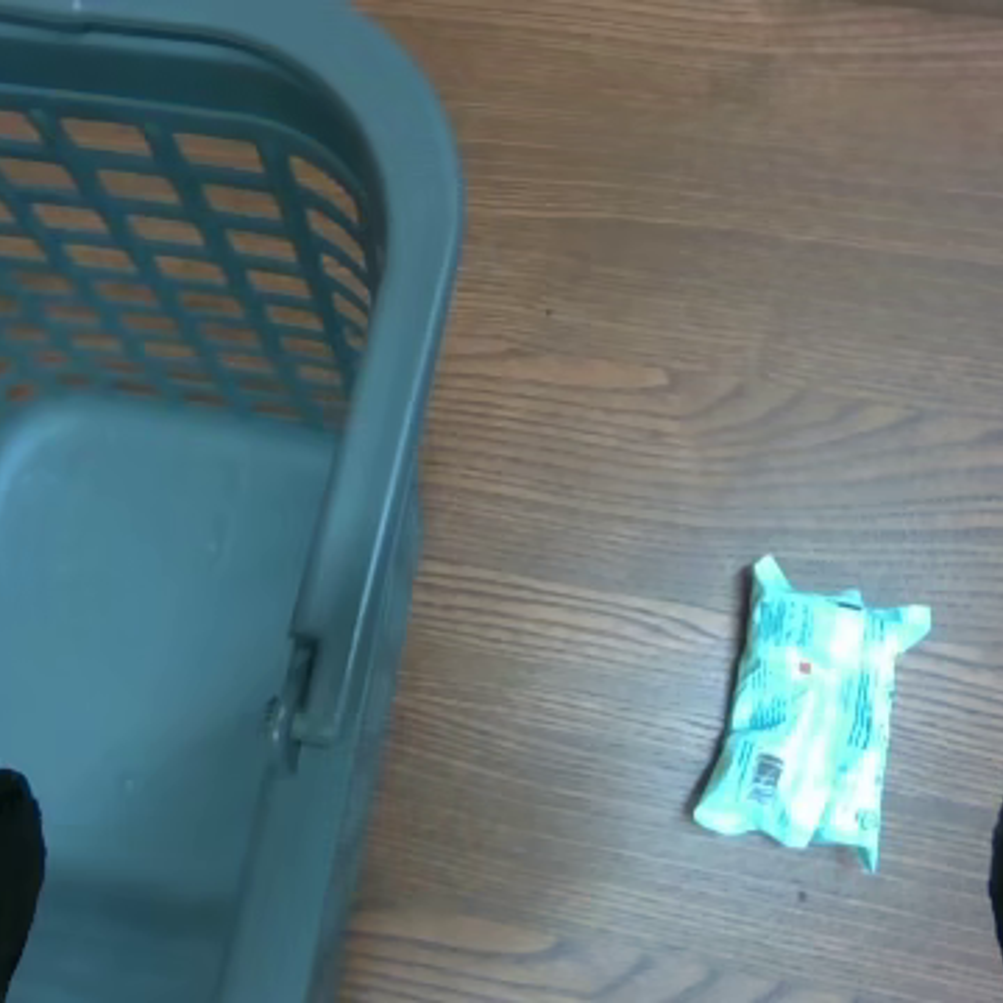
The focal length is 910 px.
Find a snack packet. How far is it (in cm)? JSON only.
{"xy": [795, 784], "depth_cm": 40.1}
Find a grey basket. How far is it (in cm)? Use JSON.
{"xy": [34, 240], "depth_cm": 31.6}
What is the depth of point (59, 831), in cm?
42.8
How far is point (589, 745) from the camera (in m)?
0.435
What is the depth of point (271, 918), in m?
0.172
